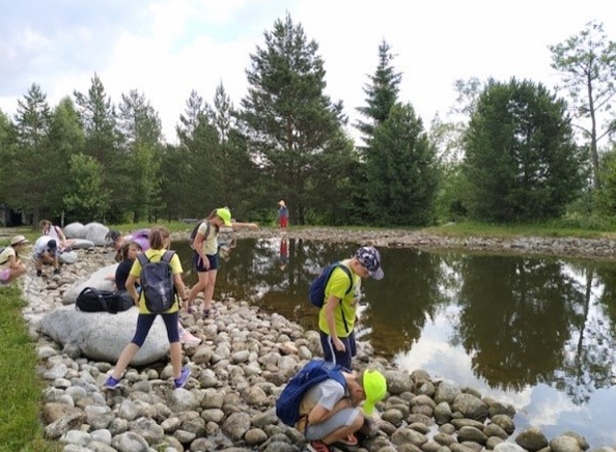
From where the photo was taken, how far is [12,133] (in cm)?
3277

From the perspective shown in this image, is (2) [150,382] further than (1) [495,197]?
No

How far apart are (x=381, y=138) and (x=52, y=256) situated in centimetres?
2213

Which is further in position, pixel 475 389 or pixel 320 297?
pixel 475 389

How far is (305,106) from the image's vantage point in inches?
1196

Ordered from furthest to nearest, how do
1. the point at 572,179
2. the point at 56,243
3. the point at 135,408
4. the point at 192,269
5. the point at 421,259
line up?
the point at 572,179
the point at 421,259
the point at 192,269
the point at 56,243
the point at 135,408

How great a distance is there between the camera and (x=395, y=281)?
1360 cm

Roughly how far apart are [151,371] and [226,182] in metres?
30.8

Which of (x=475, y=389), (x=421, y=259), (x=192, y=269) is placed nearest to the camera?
(x=475, y=389)

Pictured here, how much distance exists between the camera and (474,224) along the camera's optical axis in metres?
27.9

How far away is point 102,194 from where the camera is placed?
3056 centimetres

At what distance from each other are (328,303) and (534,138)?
25773 millimetres

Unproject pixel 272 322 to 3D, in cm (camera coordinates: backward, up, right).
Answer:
(-859, -178, -66)

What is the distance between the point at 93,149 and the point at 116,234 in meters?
25.8

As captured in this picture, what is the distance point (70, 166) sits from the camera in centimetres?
3076

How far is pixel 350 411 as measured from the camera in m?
3.97

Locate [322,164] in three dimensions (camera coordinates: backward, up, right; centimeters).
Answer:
(-3110, 411, 93)

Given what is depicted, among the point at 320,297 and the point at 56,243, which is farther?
the point at 56,243

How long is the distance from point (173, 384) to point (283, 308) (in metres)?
4.97

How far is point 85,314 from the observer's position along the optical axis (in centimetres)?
626

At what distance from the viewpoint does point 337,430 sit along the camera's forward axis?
3995 mm

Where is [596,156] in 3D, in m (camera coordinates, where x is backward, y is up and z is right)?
(-29.73, 4.46, 18.40)

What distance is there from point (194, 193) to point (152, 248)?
33031 millimetres
